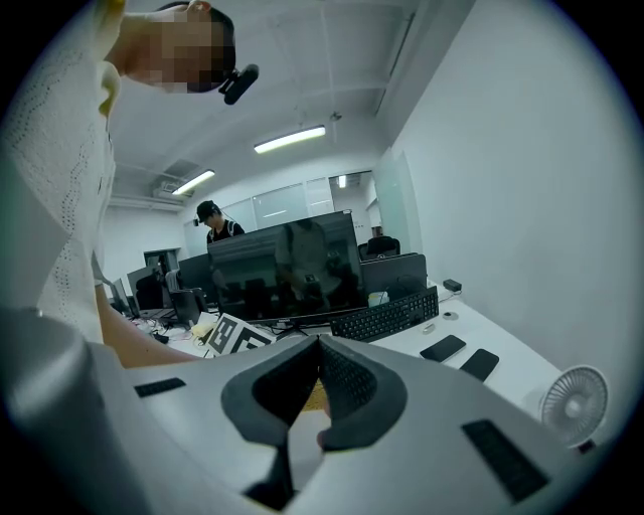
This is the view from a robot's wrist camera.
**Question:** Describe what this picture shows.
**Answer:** A wide-angle view from a gripper over a white office desk with computer equipment, with one person close by on the left and another standing in the background.

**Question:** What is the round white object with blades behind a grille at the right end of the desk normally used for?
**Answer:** It is used to blow air and keep someone cool.

**Question:** Pick the farther one: the surface at (232, 200) or the surface at (208, 303).
**Answer:** The surface at (232, 200).

**Question:** Tell me the distance from the viewpoint to the spot seen at (387, 315).
**Answer:** Approx. 0.48 m.

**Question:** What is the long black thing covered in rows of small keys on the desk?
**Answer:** A computer keyboard.

